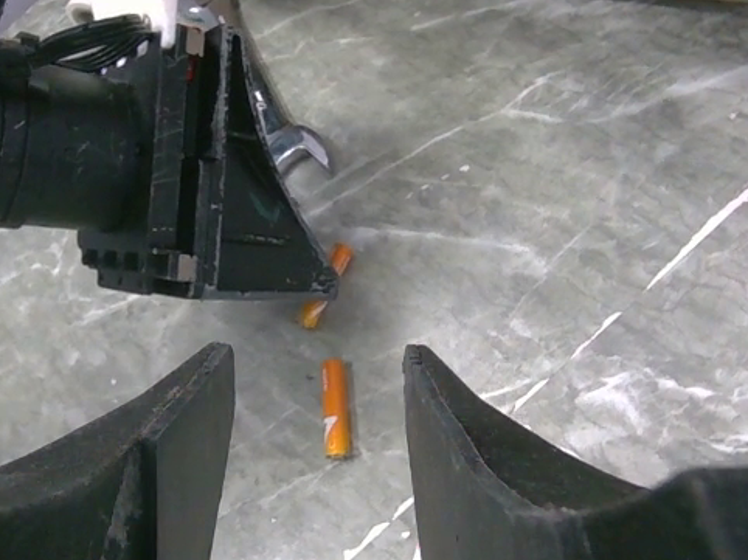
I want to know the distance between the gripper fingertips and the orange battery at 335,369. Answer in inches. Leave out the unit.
5.9
